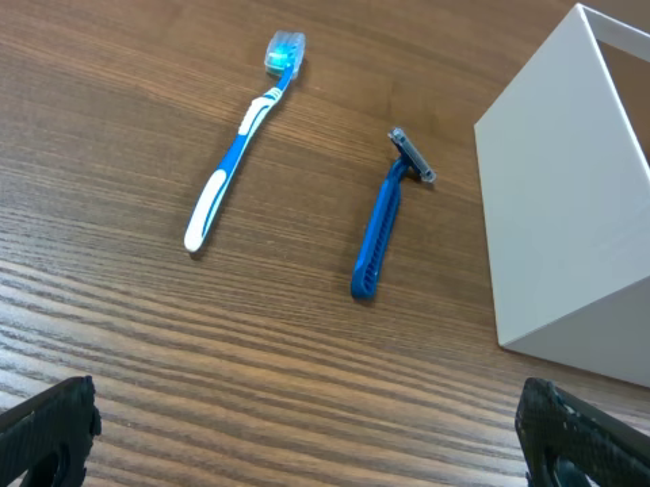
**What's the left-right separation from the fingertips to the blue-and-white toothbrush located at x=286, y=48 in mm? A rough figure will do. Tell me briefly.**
16mm left to line up with the blue-and-white toothbrush.

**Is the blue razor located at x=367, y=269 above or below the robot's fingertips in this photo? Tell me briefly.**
In the photo, the blue razor located at x=367, y=269 is above the robot's fingertips.

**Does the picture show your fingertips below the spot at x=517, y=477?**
No.

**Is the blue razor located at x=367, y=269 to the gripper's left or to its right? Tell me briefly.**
Pretty sure it's right.

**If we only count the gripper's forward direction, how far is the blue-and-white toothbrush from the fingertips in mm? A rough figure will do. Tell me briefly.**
260mm ahead.

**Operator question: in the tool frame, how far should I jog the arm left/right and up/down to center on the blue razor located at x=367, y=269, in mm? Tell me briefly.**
It's 31mm right and 42mm down in the gripper's frame.

